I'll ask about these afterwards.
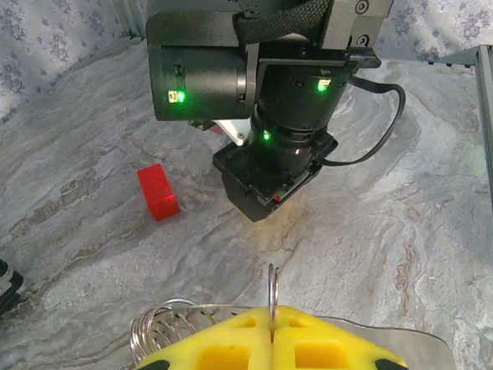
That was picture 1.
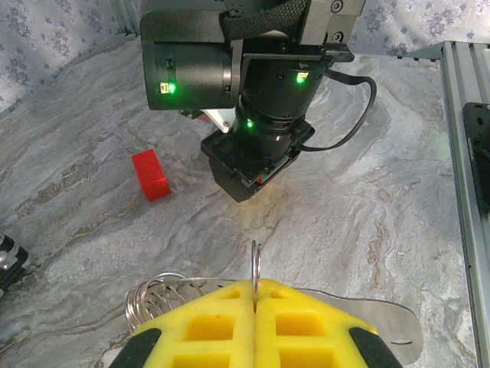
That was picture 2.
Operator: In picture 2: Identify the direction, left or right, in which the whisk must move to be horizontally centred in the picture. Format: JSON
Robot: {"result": "left"}
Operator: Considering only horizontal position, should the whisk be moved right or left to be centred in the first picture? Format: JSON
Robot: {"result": "left"}
